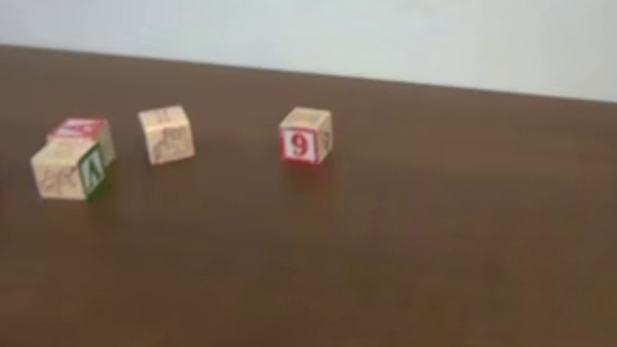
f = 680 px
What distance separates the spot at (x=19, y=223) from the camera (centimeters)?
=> Its depth is about 46.5 cm.
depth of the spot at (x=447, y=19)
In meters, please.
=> It's 0.589 m away.
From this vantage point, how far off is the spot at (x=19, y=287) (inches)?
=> Maybe 16.1 in.
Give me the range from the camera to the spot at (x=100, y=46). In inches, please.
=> It's 28.2 in away.
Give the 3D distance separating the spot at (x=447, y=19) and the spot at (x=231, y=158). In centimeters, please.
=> My estimate is 22.9 cm.
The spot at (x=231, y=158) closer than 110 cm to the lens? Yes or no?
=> yes
